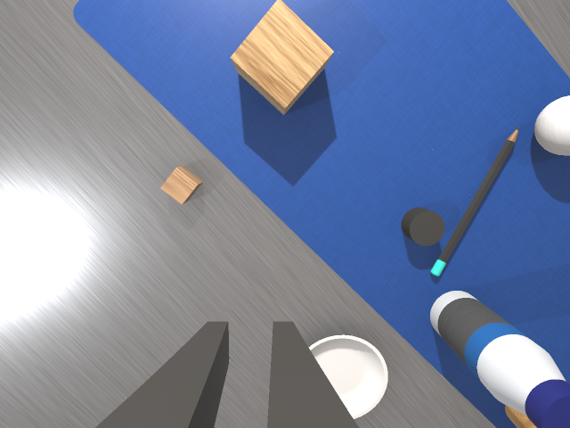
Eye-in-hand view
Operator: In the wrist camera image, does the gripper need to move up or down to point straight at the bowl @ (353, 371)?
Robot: down
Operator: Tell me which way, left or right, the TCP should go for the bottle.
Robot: right
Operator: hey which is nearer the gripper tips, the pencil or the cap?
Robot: cap
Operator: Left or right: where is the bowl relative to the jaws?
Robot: right
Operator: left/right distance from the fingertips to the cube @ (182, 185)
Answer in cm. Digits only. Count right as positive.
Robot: -6.3
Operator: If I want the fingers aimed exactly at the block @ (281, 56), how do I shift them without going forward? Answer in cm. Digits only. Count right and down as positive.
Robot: [1.1, -12.4]
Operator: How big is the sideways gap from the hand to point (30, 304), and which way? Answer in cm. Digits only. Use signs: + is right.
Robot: -19.8
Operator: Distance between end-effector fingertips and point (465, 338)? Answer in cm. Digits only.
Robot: 19.5
